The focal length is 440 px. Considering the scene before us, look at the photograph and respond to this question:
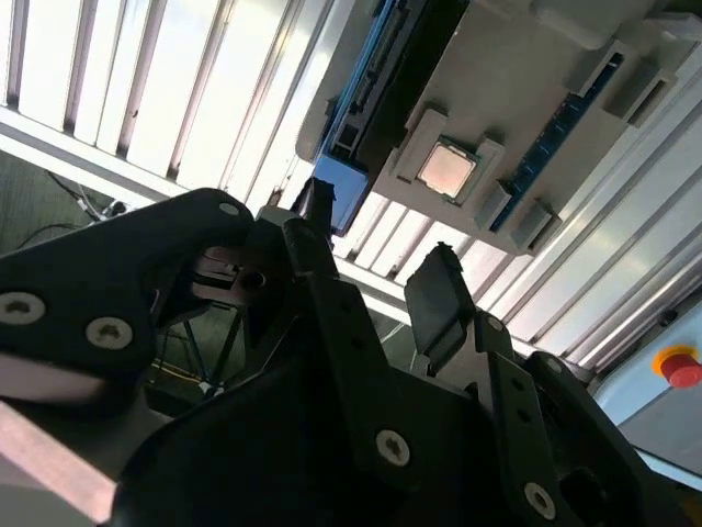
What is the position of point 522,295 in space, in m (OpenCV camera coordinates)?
(0.158, 0.031, 0.396)

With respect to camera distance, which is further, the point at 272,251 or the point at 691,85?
the point at 691,85

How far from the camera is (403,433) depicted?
2.65 inches

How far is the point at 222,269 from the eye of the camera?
0.101 meters

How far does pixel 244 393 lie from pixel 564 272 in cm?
37.3

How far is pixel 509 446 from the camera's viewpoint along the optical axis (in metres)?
0.075

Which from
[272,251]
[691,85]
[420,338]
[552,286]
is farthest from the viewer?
[552,286]

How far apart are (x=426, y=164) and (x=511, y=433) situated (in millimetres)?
263

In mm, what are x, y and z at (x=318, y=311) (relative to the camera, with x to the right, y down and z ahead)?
(-6, 9, 83)

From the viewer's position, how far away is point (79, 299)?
67 mm

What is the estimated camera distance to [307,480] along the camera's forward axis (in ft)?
0.202

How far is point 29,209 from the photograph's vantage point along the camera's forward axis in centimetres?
129.6

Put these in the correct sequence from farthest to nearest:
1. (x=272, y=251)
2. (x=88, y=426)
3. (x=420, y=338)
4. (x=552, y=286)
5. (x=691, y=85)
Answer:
(x=552, y=286) → (x=691, y=85) → (x=420, y=338) → (x=272, y=251) → (x=88, y=426)

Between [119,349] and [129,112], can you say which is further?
[129,112]

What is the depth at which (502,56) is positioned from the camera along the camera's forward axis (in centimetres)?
28.3

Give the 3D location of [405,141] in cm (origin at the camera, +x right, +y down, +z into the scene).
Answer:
(4.0, -8.6, 31.1)

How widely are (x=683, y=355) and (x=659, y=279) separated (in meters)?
0.068

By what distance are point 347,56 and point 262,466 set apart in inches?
10.97

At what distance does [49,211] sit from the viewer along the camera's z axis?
51.08 inches

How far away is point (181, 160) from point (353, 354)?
30.6 cm

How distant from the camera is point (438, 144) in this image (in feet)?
1.021

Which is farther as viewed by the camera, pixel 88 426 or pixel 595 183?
pixel 595 183

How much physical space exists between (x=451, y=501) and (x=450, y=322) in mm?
60
